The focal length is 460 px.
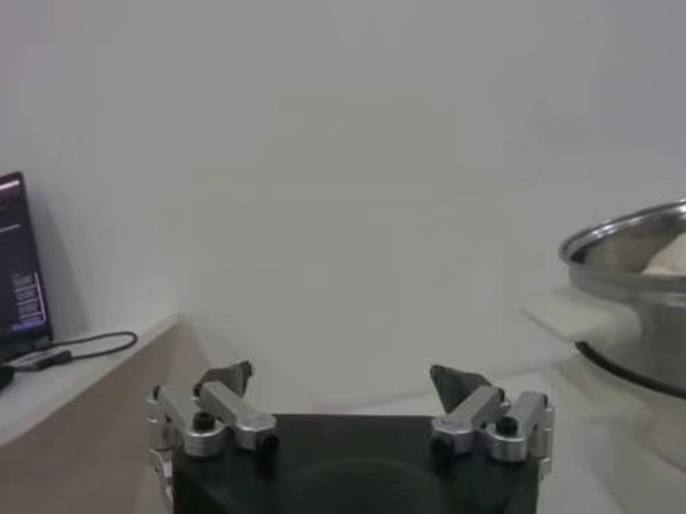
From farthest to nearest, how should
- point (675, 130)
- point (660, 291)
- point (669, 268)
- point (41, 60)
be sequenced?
point (41, 60), point (675, 130), point (669, 268), point (660, 291)

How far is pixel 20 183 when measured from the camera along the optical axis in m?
0.65

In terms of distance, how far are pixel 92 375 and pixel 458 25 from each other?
1.961 ft

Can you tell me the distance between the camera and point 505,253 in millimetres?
632

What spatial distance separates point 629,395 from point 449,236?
0.35 metres

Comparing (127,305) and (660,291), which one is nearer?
(660,291)

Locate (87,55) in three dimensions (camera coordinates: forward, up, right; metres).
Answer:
(0.645, 0.291, -0.369)

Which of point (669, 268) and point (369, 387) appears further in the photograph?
point (369, 387)

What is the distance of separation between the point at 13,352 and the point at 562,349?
2.512ft

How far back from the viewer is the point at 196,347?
68.0 cm

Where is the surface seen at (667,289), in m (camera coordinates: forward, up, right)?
(0.263, -0.018, 0.182)

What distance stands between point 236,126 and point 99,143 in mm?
210

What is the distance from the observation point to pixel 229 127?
641 millimetres

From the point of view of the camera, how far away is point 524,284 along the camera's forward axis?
24.98 inches

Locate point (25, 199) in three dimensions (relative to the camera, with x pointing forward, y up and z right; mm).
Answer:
(655, 86, -468)

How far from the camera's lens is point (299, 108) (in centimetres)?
63.0

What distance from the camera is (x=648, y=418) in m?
0.30

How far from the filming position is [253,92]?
63.2 centimetres

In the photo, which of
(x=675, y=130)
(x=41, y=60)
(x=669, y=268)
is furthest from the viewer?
(x=41, y=60)

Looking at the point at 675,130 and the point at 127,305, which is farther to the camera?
the point at 127,305

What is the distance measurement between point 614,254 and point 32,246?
73.9 centimetres

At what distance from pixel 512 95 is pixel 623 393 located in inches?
16.53

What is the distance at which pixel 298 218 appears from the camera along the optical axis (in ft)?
2.12
